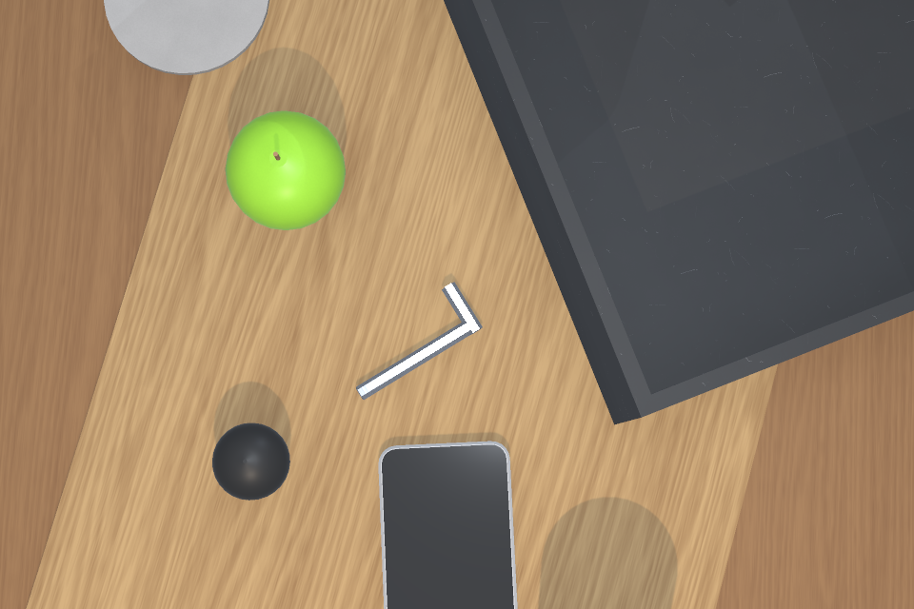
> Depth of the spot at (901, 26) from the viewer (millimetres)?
792 millimeters.
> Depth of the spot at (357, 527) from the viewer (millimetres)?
763 millimeters.
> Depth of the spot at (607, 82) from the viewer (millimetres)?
790 millimeters.
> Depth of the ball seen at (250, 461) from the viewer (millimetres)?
725 millimeters.
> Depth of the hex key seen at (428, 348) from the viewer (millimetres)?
767 millimeters.
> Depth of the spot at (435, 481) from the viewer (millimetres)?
758 millimeters.
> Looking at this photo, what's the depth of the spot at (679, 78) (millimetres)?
790 millimeters.
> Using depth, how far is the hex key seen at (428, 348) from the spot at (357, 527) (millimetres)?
109 millimeters.
